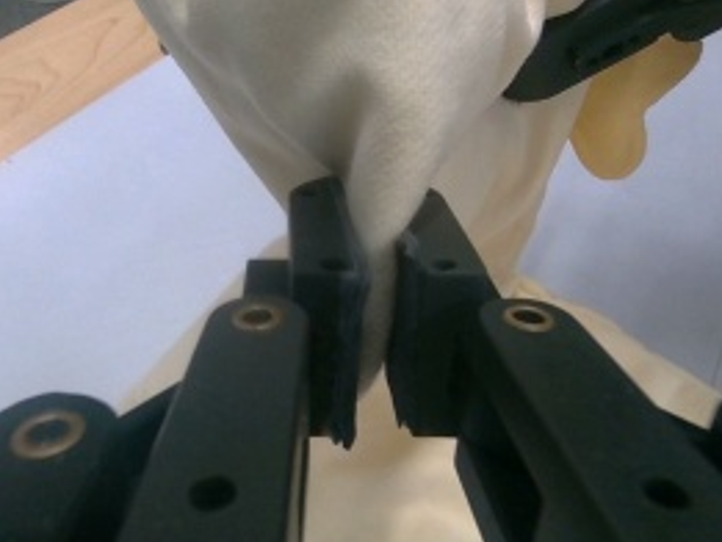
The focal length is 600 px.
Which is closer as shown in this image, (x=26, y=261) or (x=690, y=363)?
(x=26, y=261)

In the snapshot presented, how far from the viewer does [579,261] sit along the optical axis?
278mm

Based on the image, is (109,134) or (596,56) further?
(109,134)

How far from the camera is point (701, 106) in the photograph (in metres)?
0.364

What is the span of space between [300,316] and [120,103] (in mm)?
252

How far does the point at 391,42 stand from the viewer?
0.094 m

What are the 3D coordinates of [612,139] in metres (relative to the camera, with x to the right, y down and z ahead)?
(0.079, -0.041, 0.196)

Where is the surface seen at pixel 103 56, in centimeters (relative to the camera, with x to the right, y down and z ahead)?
(-14.9, -12.4, 34.0)

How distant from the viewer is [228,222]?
0.259 m

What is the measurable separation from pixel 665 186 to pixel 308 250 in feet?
0.928

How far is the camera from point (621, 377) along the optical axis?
69 millimetres

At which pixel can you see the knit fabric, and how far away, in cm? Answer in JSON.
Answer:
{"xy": [383, 109], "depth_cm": 9.7}

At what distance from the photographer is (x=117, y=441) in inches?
2.50

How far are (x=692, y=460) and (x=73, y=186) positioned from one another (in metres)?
0.259

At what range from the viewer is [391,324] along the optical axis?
0.102 metres

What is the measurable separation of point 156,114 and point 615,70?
20.5 centimetres

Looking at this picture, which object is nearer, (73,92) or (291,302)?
(291,302)

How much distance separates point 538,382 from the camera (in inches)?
2.65
